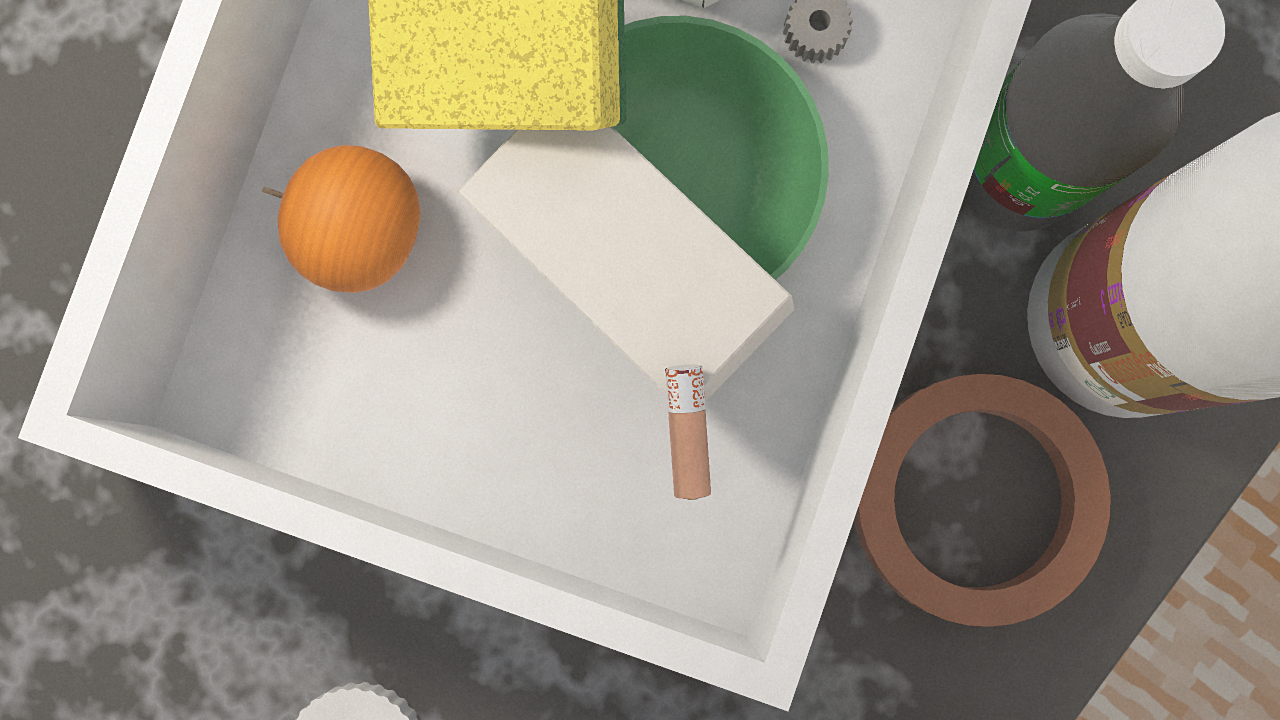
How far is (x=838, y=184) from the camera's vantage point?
30.87 inches

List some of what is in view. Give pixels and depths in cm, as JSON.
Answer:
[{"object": "battery", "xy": [688, 431], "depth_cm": 67.9}, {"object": "gear", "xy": [815, 39], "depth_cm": 76.9}]

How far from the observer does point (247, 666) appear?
2.535 ft

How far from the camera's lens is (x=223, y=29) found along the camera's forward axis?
2.249ft

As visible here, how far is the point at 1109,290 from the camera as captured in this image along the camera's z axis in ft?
2.12

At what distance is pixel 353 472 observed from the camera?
0.78 meters

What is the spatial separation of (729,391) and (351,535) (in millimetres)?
195

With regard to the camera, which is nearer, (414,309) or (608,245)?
(608,245)

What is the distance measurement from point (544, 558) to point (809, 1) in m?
0.27

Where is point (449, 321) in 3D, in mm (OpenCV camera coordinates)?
(-83, -17, 780)

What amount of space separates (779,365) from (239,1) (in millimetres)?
271

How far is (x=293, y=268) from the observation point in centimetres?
78.2

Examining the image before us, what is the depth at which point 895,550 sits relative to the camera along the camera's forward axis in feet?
2.47

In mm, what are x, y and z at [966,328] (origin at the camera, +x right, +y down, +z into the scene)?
(143, -14, 782)

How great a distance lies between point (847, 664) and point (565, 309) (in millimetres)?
196

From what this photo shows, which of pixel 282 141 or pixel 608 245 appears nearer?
pixel 608 245

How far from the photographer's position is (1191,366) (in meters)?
0.60
